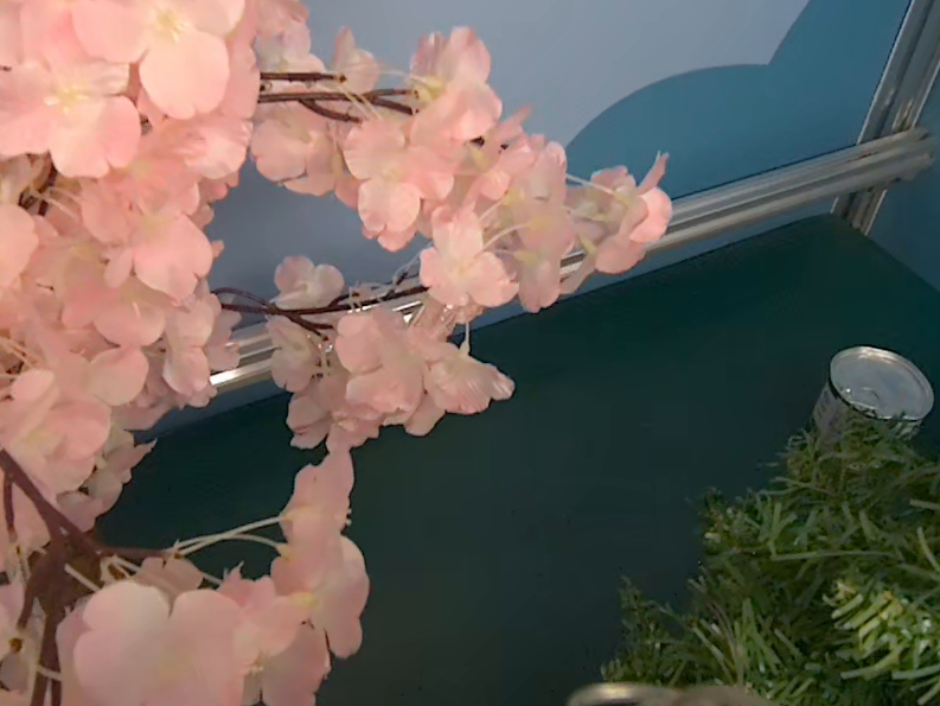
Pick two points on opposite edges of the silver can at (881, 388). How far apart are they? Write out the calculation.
True size: about 8.4 cm
Opposite edges: (821, 393), (930, 385)
Size in the image = sqrt((930 - 821)^2 + (393 - 385)^2) = 109 px
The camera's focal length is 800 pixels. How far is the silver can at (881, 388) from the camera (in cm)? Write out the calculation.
Depth = focal length * true size / size in the image = 800 * 8.4 / 109 = 61.7 cm
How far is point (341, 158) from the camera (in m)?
0.304
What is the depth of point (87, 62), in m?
0.197
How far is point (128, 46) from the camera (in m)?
0.198
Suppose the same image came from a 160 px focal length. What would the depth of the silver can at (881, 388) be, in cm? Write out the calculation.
Depth = focal length * true size / size in the image = 160 * 8.4 / 109 = 12.3 cm
